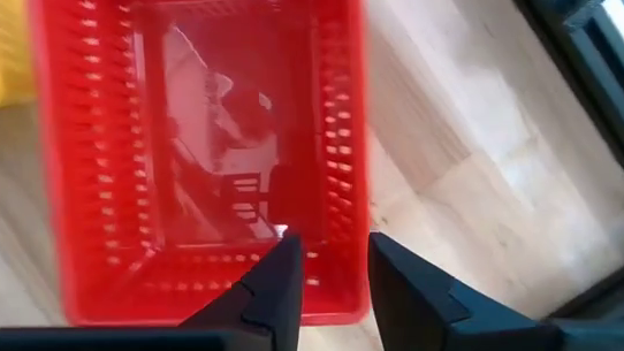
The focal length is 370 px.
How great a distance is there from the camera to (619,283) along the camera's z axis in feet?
0.68

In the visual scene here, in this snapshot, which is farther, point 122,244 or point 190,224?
point 190,224

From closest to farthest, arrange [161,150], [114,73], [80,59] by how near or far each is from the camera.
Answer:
1. [80,59]
2. [114,73]
3. [161,150]

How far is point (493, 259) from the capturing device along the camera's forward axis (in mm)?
210

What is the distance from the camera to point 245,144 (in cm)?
19.5

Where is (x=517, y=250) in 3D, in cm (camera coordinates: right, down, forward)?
(11.4, 4.2, 21.0)

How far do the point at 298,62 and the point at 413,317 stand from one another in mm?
150

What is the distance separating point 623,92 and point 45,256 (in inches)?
12.33

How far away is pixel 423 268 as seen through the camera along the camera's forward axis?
0.267ft

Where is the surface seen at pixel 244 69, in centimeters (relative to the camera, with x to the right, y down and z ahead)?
(-3.5, -5.4, 19.2)

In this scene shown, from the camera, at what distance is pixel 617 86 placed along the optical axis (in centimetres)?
18.5

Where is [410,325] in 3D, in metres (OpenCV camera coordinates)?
(0.020, 0.030, 0.074)

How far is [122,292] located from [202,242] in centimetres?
4.8

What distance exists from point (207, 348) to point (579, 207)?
0.769ft

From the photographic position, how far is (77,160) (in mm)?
143

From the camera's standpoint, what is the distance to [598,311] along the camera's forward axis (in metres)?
0.20

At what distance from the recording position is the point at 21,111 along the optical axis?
0.642 ft

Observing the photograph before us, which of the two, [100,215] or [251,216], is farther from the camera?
[251,216]

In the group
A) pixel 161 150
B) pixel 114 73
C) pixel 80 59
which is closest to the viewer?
pixel 80 59

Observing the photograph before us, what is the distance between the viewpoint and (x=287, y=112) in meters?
0.19

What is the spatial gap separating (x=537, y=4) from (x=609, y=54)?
0.04m

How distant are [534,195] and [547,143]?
2.9 centimetres

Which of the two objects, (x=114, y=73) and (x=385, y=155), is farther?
(x=385, y=155)
